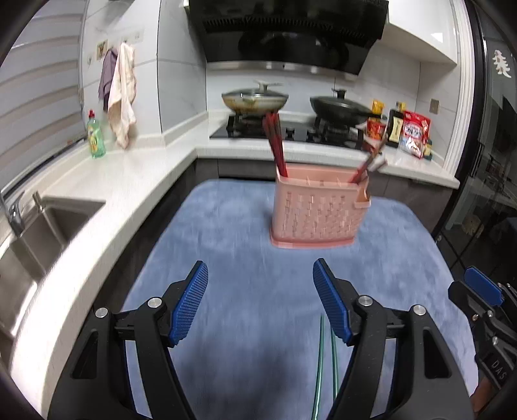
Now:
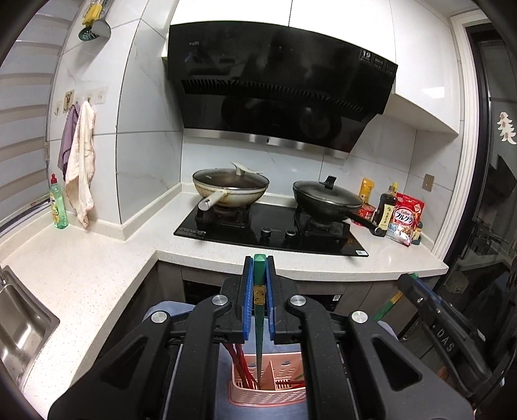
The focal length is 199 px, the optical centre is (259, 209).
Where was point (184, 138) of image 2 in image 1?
[207, 71]
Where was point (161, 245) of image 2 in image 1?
[199, 144]
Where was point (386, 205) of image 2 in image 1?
[395, 118]
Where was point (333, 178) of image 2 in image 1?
[344, 91]
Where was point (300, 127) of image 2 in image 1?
[312, 53]
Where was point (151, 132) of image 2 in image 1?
[182, 63]
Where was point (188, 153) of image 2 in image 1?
[211, 84]
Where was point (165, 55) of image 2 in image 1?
[186, 4]
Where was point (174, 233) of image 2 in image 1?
[210, 136]
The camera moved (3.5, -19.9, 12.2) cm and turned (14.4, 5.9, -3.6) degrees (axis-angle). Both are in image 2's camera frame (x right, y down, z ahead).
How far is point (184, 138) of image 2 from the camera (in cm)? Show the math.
Match in image 1: (207, 71)
Lens distortion: too large to triangulate
Estimated depth ≈ 99.8 cm
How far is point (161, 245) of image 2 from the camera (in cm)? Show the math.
Match in image 1: (199, 144)
Lens distortion: too large to triangulate
Estimated depth ≈ 59.2 cm
